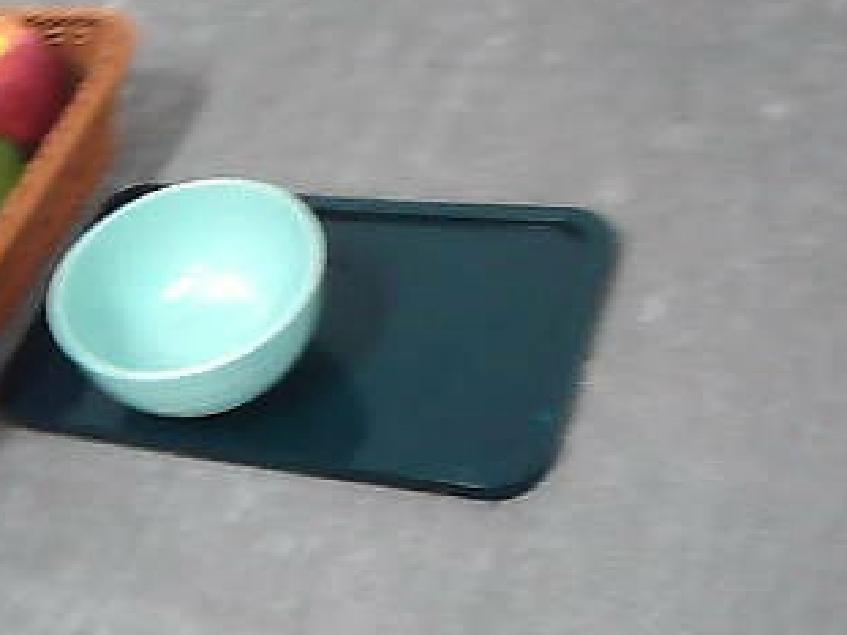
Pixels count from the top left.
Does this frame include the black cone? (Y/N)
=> N
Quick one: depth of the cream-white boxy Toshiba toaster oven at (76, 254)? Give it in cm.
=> no cream-white boxy Toshiba toaster oven in this image
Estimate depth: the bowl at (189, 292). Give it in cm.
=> 58.2 centimeters
